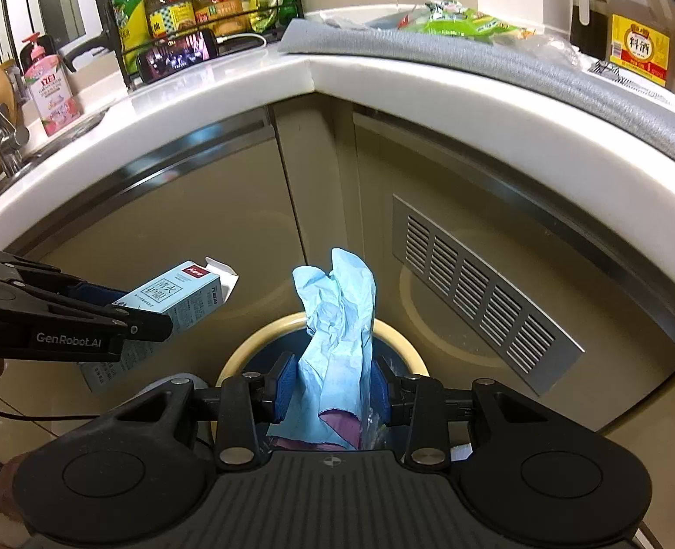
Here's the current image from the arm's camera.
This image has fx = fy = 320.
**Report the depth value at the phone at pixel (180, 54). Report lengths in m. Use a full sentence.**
The phone at pixel (180, 54) appears at a camera distance of 0.486 metres.

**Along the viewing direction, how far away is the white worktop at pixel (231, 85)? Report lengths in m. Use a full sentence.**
The distance from the camera to the white worktop at pixel (231, 85) is 0.263 metres.

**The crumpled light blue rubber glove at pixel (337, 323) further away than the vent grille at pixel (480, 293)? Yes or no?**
no

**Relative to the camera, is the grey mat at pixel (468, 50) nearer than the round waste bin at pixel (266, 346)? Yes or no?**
yes

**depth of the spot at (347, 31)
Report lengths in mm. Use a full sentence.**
Along the camera's viewing axis, the spot at (347, 31) is 255 millimetres out.

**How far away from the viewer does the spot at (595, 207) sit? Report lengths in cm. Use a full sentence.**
From where the picture was taken, the spot at (595, 207) is about 12.2 centimetres away.

